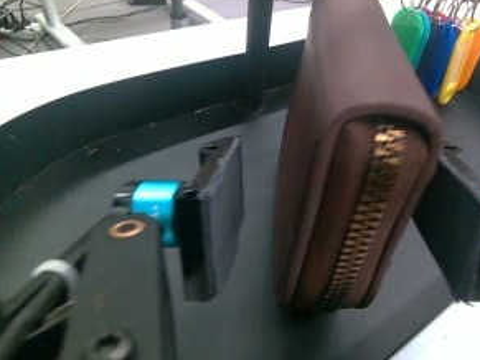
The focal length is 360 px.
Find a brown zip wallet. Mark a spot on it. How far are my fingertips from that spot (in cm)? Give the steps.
Where the fingertips would meet: at (325, 185), depth ≈ 11.4 cm
Brown zip wallet: at (342, 169), depth ≈ 7.5 cm
Ahead = object depth - fingertip depth = 7.5 - 11.4 = -3.9 cm
Right of the fingertips ≈ 0.0 cm
Down from the fingertips ≈ -0.6 cm
Straight-line distance = sqrt(ahead^2 + right^2 + down^2) = sqrt((-3.9)^2 + 0.0^2 + (-0.6)^2) = 3.9 cm
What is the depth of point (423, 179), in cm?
6.7
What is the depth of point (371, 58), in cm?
8.3
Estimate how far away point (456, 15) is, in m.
0.19
